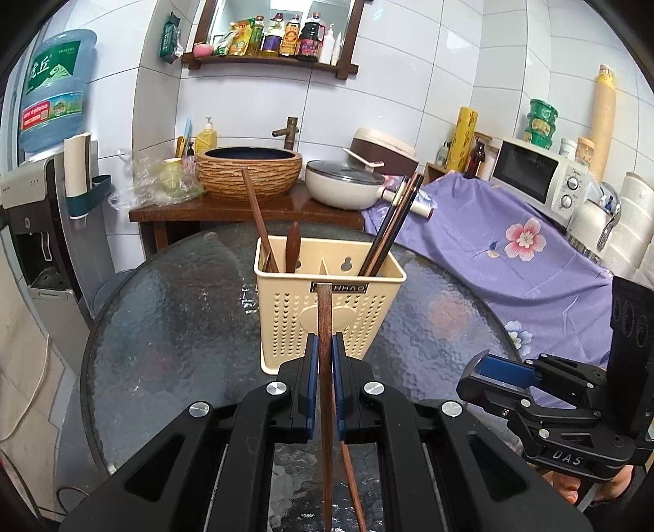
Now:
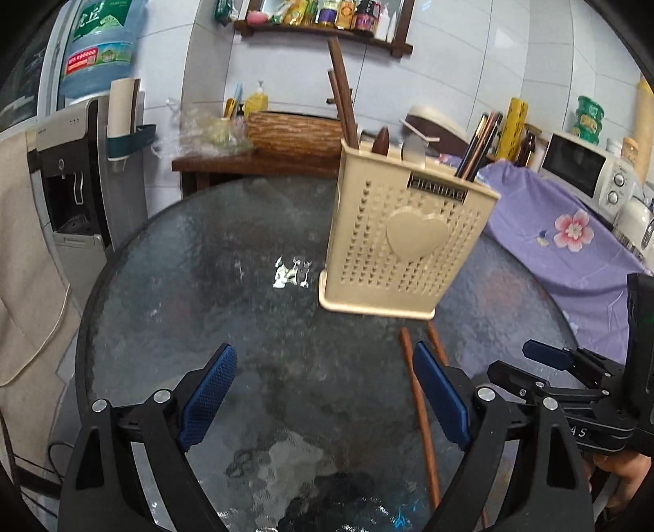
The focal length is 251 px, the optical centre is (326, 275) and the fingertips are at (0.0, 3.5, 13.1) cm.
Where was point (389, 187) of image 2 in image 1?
[295, 294]
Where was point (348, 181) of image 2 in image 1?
[261, 292]
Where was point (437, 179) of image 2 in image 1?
[337, 281]
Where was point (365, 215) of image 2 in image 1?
[280, 315]
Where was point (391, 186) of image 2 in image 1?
[297, 292]
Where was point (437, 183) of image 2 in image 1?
[337, 284]
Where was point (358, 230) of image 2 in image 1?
[277, 324]
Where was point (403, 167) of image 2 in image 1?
[305, 279]
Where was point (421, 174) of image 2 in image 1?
[321, 280]
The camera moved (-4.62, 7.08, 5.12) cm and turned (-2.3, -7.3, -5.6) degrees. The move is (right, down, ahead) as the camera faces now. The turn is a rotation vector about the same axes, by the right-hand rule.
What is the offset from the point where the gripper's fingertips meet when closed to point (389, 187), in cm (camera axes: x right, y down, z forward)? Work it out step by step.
Same point in image 1: (295, 294)
Lens distortion: small
Corrected for the turn = (295, 294) rotated by (2.3, 7.3, 5.6) degrees = (326, 282)
Parallax in y = 282 − 187 = 95 px
Pixels from centre = 282 − 275 = 7 px
Depth = (focal length × move down − pixels from centre × move ahead) ÷ parallax = (251 × 7.08 − 7 × 5.12) ÷ 95 = (1777.08 − 35.84) ÷ 95 = 1741.24 ÷ 95 = 18.3 cm
Right of the camera ≈ 4.9 cm
Down from the camera ≈ -6.8 cm
From the fingertips = (right, down, depth) − fingertips = (4.9, -6.8, 18.3) − (0.0, 3.5, 13.1) = (4.9, -10.3, 5.2) cm
Between the fingers? no
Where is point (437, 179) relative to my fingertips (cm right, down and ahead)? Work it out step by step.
Same point in image 1: (337, 281)
Lens distortion: too large to triangulate
Depth by eye ≈ 16.6 cm
Right of the camera ≈ 8.4 cm
Down from the camera ≈ -7.2 cm
From the fingertips = (right, down, depth) − fingertips = (8.4, -7.2, 16.6) − (0.0, 3.5, 13.1) = (8.4, -10.7, 3.5) cm
Between the fingers? no
